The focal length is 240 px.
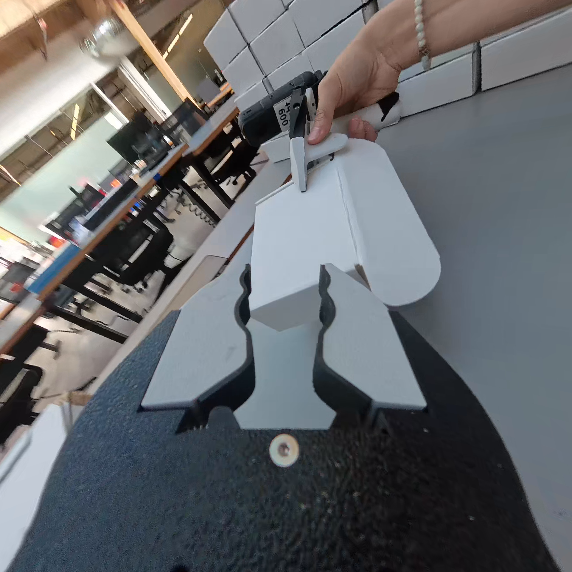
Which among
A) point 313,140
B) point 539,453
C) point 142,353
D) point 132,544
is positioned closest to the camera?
point 132,544

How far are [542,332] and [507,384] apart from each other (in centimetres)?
4.4

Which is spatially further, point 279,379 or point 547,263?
point 279,379

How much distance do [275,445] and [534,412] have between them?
0.595 feet

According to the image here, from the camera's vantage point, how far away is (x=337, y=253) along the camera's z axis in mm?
176

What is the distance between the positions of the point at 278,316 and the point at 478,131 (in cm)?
35.0

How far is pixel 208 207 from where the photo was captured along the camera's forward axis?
6.679ft

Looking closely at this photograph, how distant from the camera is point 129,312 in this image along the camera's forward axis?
177.6cm

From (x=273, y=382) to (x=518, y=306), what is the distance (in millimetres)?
221

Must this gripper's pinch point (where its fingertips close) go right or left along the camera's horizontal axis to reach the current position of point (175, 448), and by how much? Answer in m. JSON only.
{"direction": "left", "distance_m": 0.022}

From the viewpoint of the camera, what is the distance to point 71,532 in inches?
1.56

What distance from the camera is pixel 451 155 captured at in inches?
12.09

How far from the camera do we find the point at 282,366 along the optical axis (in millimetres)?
262

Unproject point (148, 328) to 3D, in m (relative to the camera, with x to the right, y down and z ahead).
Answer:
(-0.288, 0.089, 0.502)

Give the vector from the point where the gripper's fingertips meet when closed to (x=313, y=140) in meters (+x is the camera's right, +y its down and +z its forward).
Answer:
(0.028, -0.139, 0.104)

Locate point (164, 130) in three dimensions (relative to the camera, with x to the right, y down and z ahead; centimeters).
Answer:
(-106.6, -137.0, 210.8)

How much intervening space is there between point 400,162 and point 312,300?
0.295m

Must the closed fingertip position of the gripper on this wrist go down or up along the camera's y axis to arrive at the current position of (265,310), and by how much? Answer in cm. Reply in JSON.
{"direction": "down", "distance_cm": 3.2}

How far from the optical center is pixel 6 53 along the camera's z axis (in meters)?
4.436

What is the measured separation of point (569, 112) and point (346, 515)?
0.417 metres

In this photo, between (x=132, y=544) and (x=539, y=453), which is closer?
(x=132, y=544)

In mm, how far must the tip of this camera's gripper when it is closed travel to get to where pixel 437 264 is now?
93

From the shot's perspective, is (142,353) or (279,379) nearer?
(142,353)

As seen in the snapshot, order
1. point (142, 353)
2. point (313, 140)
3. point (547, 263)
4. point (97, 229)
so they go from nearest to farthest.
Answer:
point (142, 353)
point (547, 263)
point (313, 140)
point (97, 229)

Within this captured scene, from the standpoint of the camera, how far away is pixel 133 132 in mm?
3608

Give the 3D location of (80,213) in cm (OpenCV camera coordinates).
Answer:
(-157.4, -55.5, 183.6)

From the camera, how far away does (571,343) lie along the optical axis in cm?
15.1
